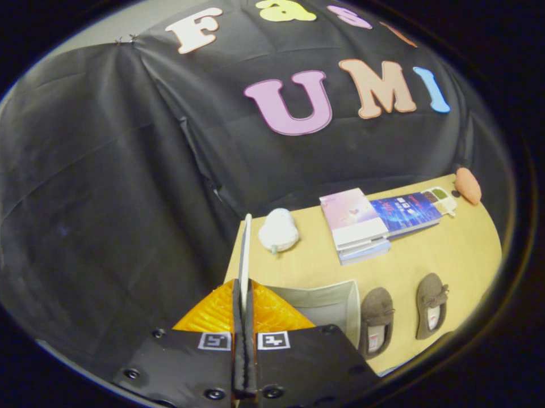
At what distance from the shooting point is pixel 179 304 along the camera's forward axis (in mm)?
453

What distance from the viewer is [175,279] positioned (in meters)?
0.47

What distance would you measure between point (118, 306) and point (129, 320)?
0.189 ft

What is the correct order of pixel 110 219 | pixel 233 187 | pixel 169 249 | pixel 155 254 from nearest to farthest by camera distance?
pixel 110 219, pixel 155 254, pixel 169 249, pixel 233 187

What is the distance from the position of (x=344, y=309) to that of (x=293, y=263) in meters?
0.25

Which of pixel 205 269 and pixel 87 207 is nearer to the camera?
pixel 87 207

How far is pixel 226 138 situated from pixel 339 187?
0.58 meters

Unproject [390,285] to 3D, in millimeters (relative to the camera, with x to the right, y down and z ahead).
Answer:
(342, 249, 396)

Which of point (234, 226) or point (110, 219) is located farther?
point (234, 226)

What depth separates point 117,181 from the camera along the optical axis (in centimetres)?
36.2

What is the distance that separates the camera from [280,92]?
589mm

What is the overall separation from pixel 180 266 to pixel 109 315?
12.06 inches

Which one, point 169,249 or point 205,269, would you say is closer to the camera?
point 169,249

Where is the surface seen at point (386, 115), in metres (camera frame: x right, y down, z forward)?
(0.509, -0.432, 0.598)

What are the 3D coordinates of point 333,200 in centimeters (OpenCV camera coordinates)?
(21.6, -1.6, 63.5)

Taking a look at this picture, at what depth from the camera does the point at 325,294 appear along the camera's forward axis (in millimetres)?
329

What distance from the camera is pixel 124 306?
0.29 metres

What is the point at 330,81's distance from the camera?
535 mm

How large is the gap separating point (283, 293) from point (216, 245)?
484mm

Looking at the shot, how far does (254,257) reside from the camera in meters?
0.64

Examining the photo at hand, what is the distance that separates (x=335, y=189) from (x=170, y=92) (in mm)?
898

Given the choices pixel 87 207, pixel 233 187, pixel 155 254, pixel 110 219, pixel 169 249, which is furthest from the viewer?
pixel 233 187

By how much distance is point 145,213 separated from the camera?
1.414ft
